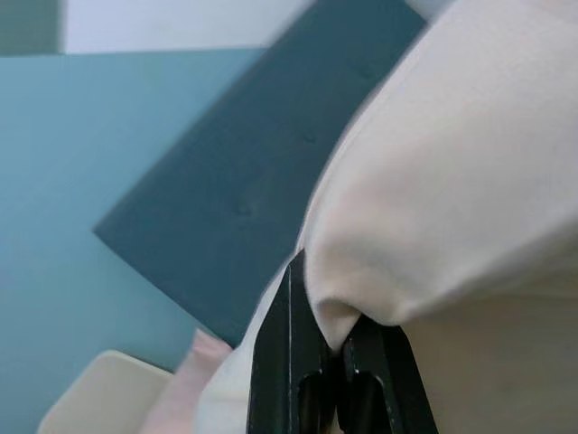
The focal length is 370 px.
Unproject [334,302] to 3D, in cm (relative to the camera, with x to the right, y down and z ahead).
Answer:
(0.9, 1.7, 7.1)

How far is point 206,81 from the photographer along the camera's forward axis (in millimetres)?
873

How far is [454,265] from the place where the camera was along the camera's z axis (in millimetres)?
63

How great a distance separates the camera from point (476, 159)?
0.062m

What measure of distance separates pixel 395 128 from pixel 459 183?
16 millimetres

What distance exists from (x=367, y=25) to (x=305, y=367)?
91.7 centimetres

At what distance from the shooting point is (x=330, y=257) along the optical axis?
72mm

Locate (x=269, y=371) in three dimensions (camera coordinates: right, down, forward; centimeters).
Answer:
(-0.4, 3.0, 6.9)

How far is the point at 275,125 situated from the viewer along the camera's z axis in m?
0.809

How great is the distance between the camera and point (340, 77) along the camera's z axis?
827 millimetres

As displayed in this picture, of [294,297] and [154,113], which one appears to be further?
[154,113]

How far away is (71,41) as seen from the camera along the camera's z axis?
32.45 inches

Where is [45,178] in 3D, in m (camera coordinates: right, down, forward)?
(-0.544, -0.076, 0.813)

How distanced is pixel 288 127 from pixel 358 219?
0.764 m

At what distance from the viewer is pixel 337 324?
0.071 meters

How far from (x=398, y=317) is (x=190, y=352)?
2.642 feet

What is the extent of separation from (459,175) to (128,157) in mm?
873

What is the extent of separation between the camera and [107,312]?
831 millimetres

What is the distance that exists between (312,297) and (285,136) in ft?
2.490

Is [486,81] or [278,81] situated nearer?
[486,81]

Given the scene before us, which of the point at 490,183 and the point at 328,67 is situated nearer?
the point at 490,183
